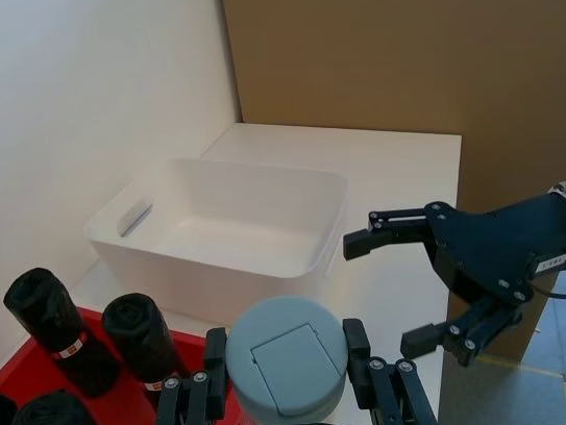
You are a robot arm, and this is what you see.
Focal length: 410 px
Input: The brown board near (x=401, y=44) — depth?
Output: I'd say 29.1 inches.
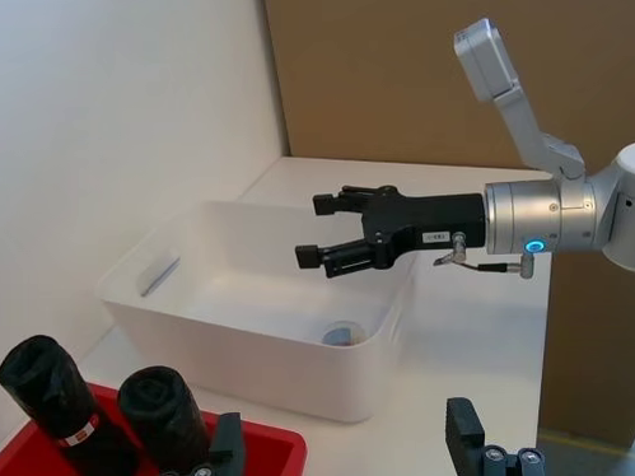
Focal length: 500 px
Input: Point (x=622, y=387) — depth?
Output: I'd say 38.1 inches.
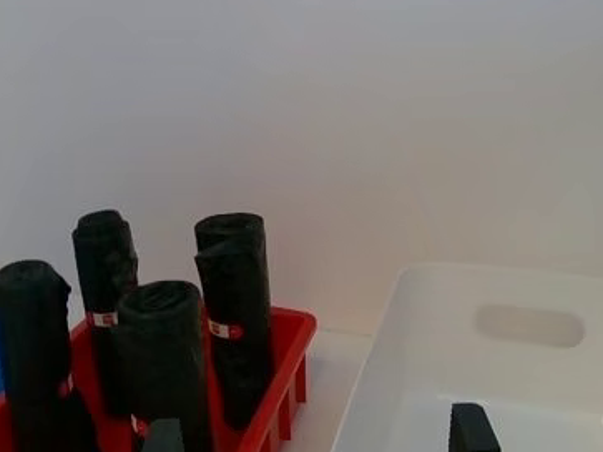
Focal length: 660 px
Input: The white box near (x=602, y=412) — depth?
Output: I'd say 18.8 inches.
